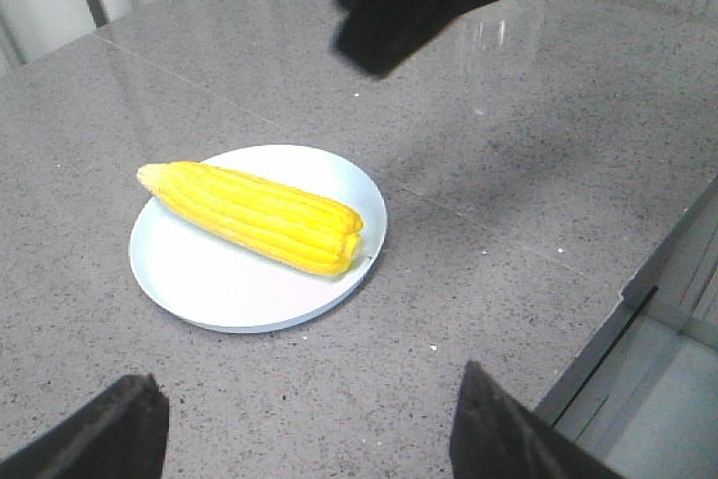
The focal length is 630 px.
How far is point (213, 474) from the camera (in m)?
0.341
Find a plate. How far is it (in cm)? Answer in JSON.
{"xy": [213, 282], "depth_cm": 43.2}
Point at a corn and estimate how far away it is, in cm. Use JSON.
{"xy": [301, 229], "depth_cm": 40.2}
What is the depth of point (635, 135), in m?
0.485
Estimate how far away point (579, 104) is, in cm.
51.9
